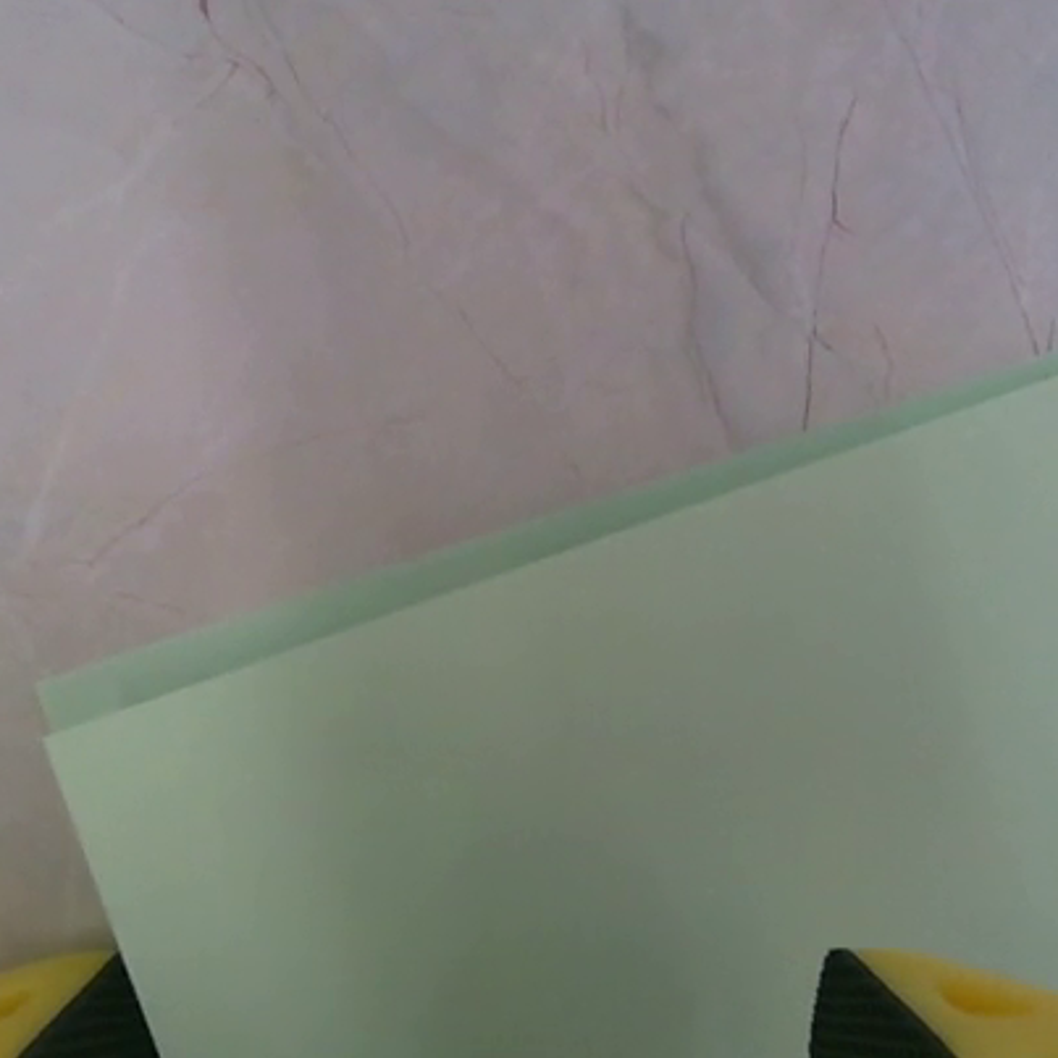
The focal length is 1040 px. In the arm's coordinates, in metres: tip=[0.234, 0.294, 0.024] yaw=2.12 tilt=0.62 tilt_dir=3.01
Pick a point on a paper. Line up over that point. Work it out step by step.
Paper: at (484, 875)
Spot straight below the gripper: (435, 965)
Error right in the picture ~ 0.005 m
Error up in the picture ~ 0.009 m
Picture right, in the arm's axes = (cos(yaw), sin(yaw)) = (cos(2.12), sin(2.12)) = (-0.522, 0.853)
Picture up, in the arm's axes = (-sin(yaw), cos(yaw)) = (-0.853, -0.522)
Move = error right * picture right + error up * picture up = 0.005 * (-0.522, 0.853) + 0.009 * (-0.853, -0.522) = (-0.010, 0.000) m
Goal = tip + move = (0.234, 0.294) + (-0.010, 0.000) = (0.224, 0.294) m
Distance to move = sqrt((-0.010)**2 + 0.000**2) = 0.010 m
Lined up before moving (within 0.02 m)? 0.010 < 0.02, so yes
